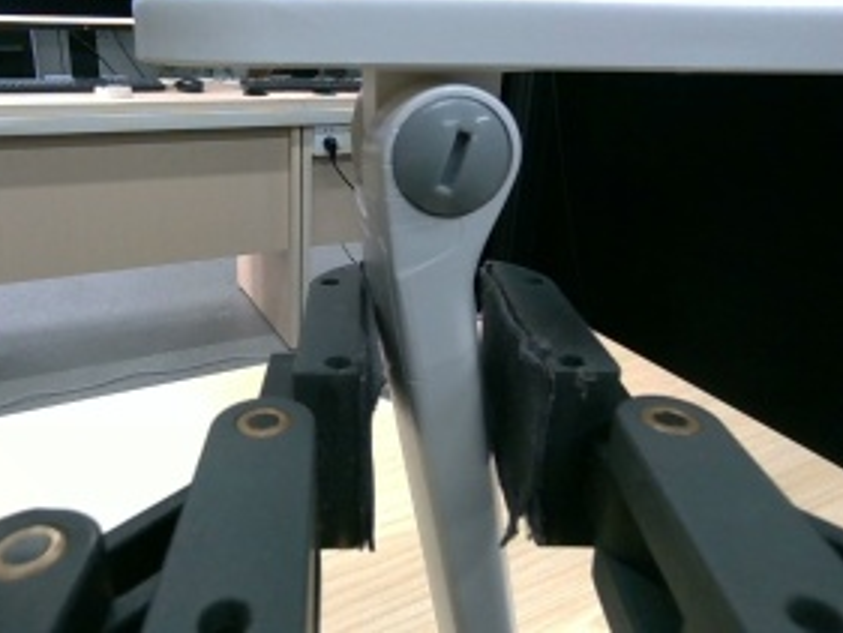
**Question:** i need the depth for the desk lamp
**Answer:** roughly 66 mm

**Question:** Teleop here, how wide is the round grey hinge cap so I can set the jaws?
**Answer:** roughly 14 mm

**Question:** Straight-line distance, the round grey hinge cap at <451, 145> to the desk lamp at <433, 22>?
**Answer:** roughly 15 mm

